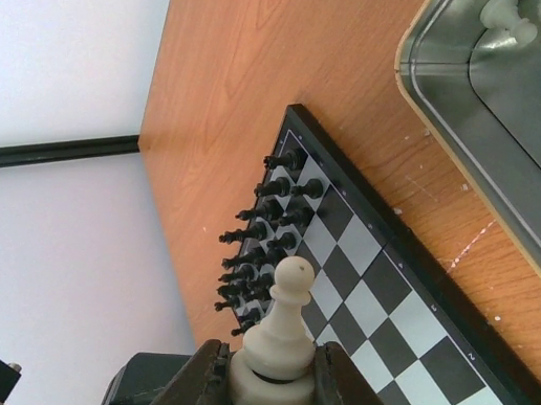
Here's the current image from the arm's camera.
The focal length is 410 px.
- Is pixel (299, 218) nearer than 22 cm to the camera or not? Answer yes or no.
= no
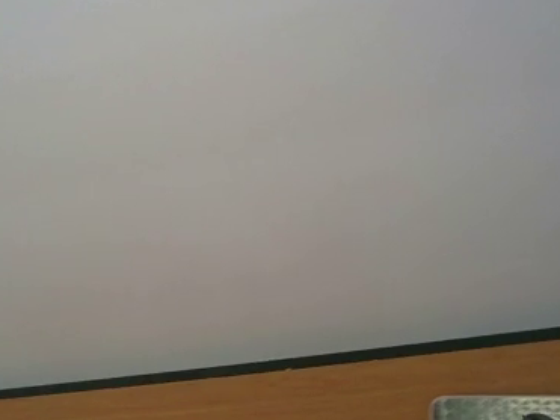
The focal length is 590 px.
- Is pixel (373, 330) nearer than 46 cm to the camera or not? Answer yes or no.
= no
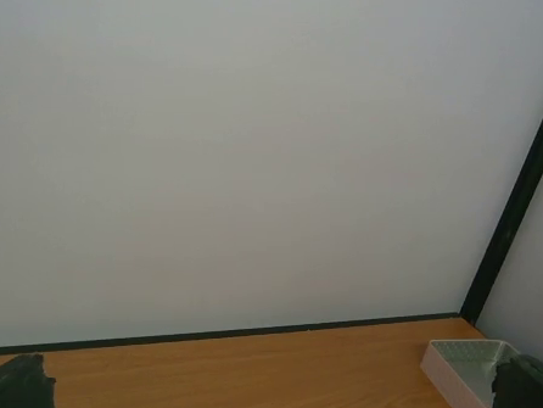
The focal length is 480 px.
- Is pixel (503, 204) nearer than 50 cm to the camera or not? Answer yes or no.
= no
